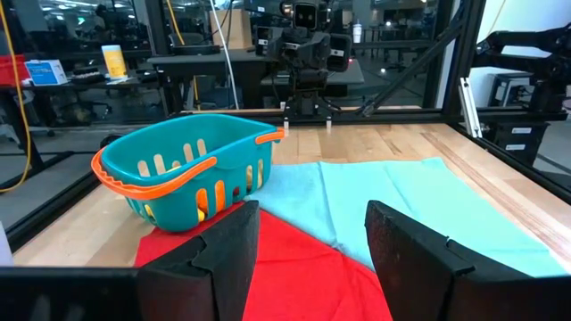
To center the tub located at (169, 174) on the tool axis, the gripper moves 0.135m left and 0.058m down.
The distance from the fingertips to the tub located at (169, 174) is 0.235m.
